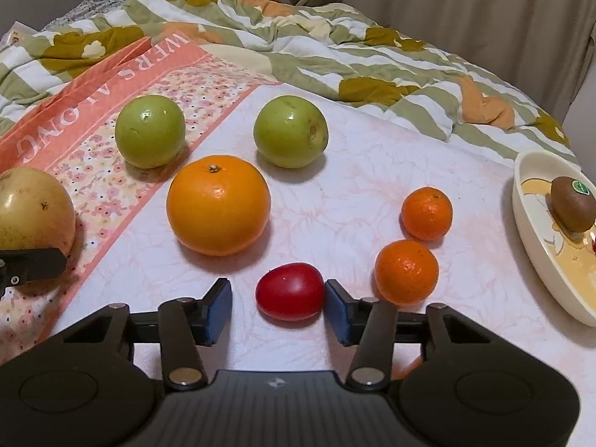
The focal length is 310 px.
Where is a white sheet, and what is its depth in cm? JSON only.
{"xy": [354, 206], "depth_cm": 21.1}
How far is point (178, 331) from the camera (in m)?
0.077
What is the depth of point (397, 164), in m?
0.242
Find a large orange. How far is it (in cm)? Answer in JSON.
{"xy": [218, 205], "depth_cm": 15.2}
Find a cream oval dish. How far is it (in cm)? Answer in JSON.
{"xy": [538, 264], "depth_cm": 16.4}
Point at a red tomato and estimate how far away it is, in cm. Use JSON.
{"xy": [290, 290], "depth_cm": 14.7}
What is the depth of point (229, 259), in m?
0.180
